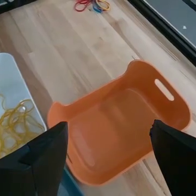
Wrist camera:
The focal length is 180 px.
> What's the left-right separation from the fingertips to the orange basket at [135, 116] (centimeters)?
6.8 cm right
> Work out how far the orange basket at [135, 116] is from the camera's viewpoint. Report lengths in centimeters.
35.3 cm
